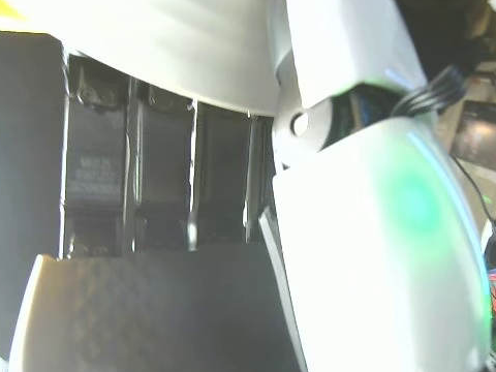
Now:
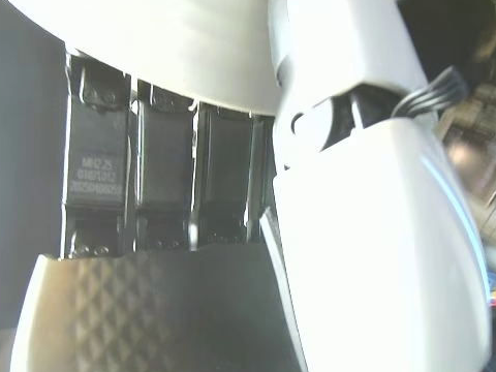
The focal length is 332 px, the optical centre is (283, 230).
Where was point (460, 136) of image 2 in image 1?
[475, 118]
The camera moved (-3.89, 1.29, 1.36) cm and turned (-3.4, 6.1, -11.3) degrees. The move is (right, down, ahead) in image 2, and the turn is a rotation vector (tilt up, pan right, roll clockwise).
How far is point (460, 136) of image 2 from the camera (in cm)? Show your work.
Match in image 1: (475, 118)
Lens distortion: too large to triangulate
Depth ~ 251.7 cm
